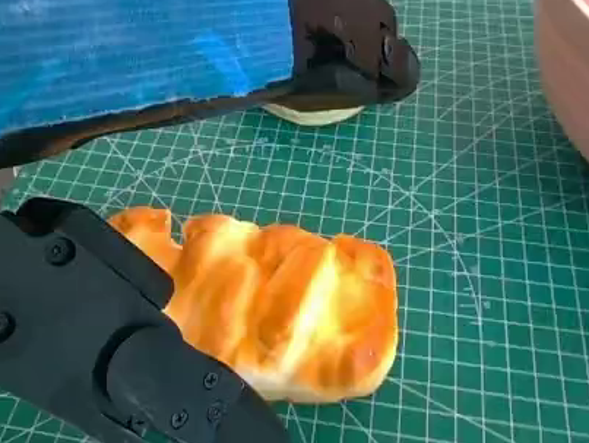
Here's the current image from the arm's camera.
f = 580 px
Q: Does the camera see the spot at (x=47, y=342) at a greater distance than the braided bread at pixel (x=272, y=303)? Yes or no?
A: No.
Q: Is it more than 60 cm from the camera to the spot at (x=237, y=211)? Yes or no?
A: No.
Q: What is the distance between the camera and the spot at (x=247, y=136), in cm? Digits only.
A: 27.9
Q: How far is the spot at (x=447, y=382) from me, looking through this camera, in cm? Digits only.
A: 20.8
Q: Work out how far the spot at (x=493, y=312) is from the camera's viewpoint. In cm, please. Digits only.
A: 22.4
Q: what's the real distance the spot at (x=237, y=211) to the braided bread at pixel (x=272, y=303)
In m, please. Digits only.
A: 0.081
